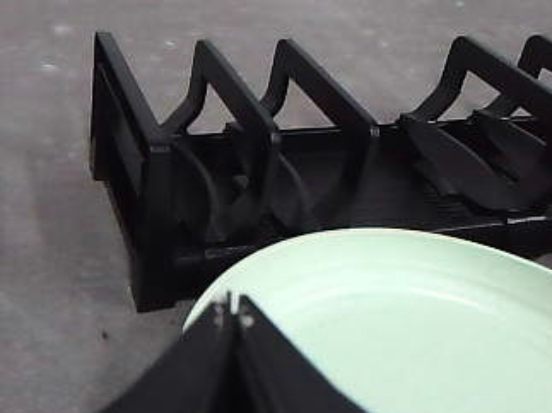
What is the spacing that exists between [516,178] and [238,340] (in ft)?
1.116

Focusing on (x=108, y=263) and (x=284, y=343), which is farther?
(x=108, y=263)

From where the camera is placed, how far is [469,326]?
34.0cm

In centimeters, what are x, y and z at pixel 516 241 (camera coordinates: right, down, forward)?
(11.8, 1.7, 39.2)

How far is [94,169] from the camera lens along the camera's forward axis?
400 millimetres

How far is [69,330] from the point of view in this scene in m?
0.305

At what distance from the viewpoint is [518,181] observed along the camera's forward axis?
15.93 inches

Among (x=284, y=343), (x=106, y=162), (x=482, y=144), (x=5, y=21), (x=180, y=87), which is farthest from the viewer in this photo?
(x=5, y=21)

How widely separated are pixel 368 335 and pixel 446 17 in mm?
468

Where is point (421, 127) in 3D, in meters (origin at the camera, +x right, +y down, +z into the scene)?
(0.084, -0.046, 0.454)

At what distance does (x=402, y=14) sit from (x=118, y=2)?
0.257m

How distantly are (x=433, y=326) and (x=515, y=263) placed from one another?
0.159 ft

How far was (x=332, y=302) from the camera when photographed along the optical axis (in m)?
0.333

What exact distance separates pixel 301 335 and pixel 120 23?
36.2cm

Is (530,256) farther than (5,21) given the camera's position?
No

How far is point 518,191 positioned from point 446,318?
9.4cm

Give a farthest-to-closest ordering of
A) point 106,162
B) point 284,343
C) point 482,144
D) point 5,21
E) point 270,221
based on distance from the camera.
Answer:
point 5,21, point 482,144, point 106,162, point 270,221, point 284,343

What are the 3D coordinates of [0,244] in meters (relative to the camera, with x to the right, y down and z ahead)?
(-0.123, 0.017, 0.342)

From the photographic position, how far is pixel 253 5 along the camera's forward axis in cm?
67.2

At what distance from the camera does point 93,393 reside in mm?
281

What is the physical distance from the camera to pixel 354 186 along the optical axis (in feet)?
1.113

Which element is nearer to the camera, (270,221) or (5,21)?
(270,221)

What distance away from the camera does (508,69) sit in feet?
1.357
